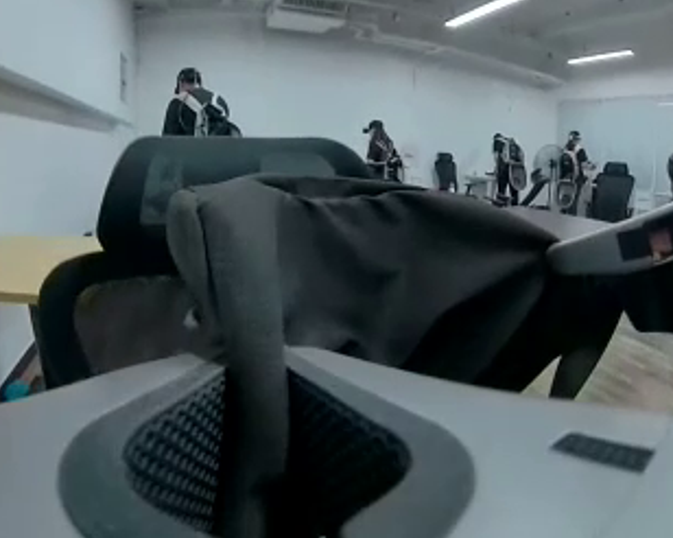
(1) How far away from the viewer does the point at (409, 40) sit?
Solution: approximately 13.1 feet
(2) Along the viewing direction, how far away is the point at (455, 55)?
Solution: approximately 15.5 feet
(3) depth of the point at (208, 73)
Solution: approximately 11.3 feet
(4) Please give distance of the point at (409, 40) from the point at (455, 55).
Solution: approximately 4.1 feet
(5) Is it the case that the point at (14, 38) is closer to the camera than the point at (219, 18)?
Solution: yep
